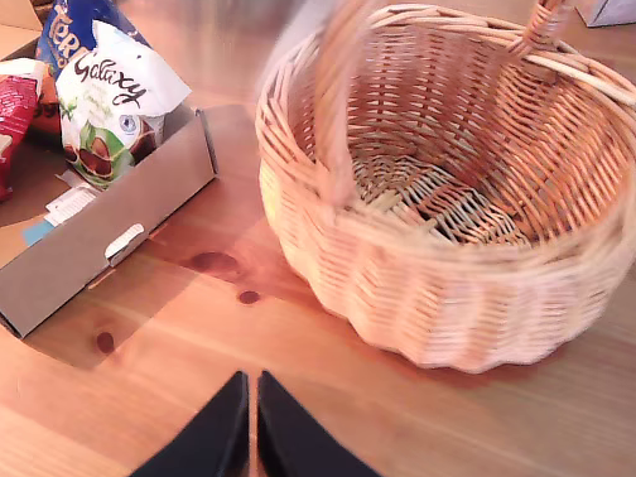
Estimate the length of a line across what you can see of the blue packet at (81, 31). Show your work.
Physical span ≈ 7.4 cm
Edge pixels: (45, 62), (113, 4)
Apparent span = √((113 − 45)² + (62 − 4)²) = 89 px
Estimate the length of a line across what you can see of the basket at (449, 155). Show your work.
Physical span ≈ 21.2 cm
Edge pixels: (447, 9), (447, 365)
Apparent span = 365 − 9 = 356 px
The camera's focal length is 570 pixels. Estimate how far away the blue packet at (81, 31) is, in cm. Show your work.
Depth = focal length × physical span ÷ apparent span = 570 × 7.4 ÷ 89 = 47.4 cm
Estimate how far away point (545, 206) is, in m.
0.356
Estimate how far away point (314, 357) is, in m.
0.360
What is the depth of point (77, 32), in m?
0.453
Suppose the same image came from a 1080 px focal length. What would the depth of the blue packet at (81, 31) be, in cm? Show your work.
Depth = focal length × physical span ÷ apparent span = 1080 × 7.4 ÷ 89 = 89.8 cm
